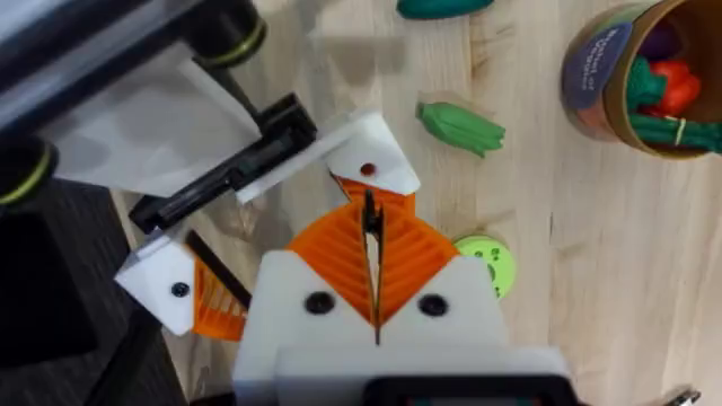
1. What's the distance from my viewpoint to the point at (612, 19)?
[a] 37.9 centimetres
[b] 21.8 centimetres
[a]
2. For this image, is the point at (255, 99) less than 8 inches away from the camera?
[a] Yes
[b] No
[b]
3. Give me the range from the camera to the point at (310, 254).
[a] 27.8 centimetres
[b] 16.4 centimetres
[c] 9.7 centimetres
[b]
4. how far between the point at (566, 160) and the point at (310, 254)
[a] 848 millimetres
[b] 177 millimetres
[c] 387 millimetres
[c]
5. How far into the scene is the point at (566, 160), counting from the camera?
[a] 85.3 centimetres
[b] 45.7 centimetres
[b]
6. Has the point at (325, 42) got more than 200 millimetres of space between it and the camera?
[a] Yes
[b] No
[a]
